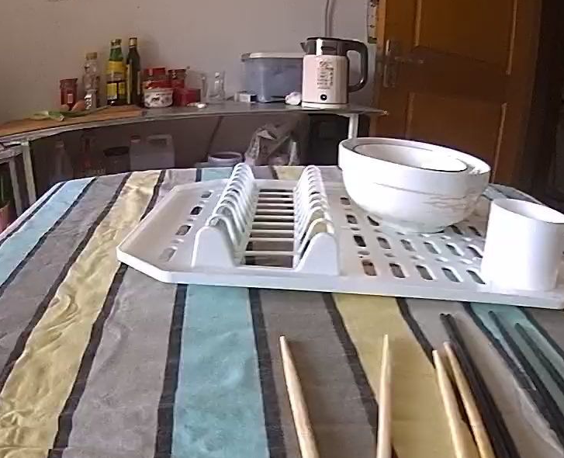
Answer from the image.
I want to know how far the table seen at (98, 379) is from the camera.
23.9 cm

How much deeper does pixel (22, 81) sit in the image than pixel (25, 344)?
123.6 cm

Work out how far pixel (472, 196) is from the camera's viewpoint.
43.5 cm

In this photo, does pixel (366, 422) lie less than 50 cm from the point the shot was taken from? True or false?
true

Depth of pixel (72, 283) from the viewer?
35.1 cm

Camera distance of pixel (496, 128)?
189.5 cm

